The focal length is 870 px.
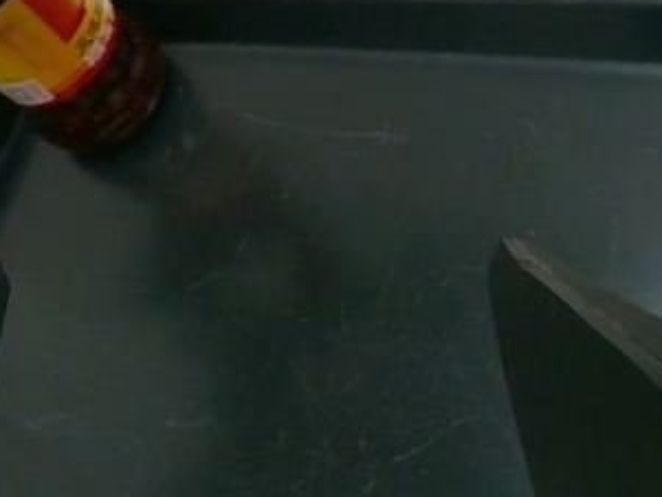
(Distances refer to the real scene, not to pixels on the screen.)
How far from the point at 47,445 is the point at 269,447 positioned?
92mm

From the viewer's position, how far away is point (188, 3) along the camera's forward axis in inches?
14.34

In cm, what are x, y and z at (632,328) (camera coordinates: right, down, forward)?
(3.5, 0.9, 10.4)

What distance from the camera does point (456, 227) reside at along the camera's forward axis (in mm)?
305

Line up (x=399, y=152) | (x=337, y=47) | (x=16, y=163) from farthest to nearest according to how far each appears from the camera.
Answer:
1. (x=16, y=163)
2. (x=337, y=47)
3. (x=399, y=152)

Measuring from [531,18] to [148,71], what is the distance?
0.159 m

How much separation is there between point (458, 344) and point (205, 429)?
0.093 m

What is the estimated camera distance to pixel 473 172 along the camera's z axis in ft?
1.019

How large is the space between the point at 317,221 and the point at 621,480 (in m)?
0.233

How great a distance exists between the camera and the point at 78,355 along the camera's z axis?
339 mm

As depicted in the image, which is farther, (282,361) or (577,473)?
(282,361)

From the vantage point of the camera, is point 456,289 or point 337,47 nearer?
point 456,289

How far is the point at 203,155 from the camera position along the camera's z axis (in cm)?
35.6

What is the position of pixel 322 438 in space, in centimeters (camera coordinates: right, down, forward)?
(-0.3, 6.2, 29.4)

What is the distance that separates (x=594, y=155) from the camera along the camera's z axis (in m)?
0.297

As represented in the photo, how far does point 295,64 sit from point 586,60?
116mm

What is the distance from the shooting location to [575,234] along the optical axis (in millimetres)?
290

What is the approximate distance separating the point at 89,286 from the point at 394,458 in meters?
0.145

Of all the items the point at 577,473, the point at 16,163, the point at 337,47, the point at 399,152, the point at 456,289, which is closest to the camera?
the point at 577,473

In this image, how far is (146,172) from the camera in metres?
0.363

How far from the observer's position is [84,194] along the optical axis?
37.0cm

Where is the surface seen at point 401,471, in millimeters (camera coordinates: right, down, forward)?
(21, 69, 281)

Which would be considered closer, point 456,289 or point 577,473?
point 577,473
